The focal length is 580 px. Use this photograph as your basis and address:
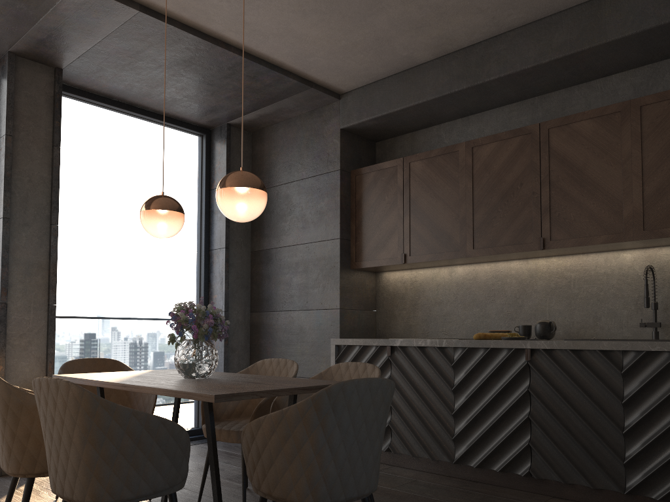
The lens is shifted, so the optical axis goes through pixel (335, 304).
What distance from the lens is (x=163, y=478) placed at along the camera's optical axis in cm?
213

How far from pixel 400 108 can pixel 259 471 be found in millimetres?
3334

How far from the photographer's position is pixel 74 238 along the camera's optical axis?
4.72m

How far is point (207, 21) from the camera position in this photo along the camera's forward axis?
3829 millimetres

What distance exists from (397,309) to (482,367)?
133 cm

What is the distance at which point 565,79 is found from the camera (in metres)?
4.00

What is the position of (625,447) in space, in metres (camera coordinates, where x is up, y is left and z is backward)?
(-0.81, -1.64, -3.26)

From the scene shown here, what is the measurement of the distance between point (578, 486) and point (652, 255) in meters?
1.54

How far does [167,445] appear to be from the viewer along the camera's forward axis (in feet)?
6.94

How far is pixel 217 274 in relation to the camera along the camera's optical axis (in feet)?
18.1

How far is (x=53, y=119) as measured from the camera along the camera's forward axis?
14.3 feet

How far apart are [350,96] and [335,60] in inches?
21.9

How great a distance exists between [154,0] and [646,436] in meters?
3.88

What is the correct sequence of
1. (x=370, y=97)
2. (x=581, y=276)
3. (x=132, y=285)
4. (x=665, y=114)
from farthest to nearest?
(x=132, y=285) > (x=370, y=97) > (x=581, y=276) > (x=665, y=114)

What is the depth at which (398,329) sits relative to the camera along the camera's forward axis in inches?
199

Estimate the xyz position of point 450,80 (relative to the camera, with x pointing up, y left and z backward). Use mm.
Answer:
(1635, -845, -4230)

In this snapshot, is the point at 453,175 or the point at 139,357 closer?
the point at 453,175

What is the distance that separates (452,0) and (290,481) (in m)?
3.07

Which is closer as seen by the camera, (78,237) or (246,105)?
(78,237)

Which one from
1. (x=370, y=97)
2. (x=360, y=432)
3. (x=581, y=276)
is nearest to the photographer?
(x=360, y=432)

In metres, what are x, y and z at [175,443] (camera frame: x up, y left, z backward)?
(-0.52, 0.59, -2.14)

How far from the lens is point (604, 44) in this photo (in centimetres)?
351

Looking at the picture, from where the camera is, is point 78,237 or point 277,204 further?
point 277,204
